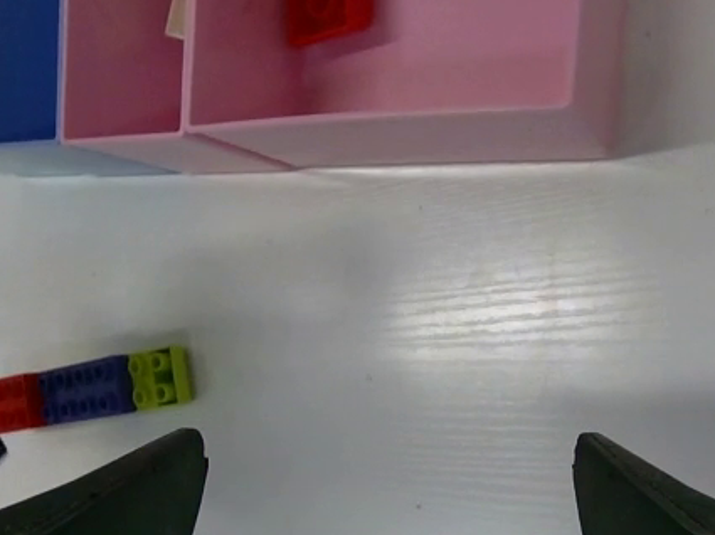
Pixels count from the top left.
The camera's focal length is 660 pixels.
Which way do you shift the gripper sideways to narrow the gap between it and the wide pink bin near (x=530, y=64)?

Right

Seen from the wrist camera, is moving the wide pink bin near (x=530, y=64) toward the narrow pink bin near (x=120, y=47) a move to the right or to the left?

Left

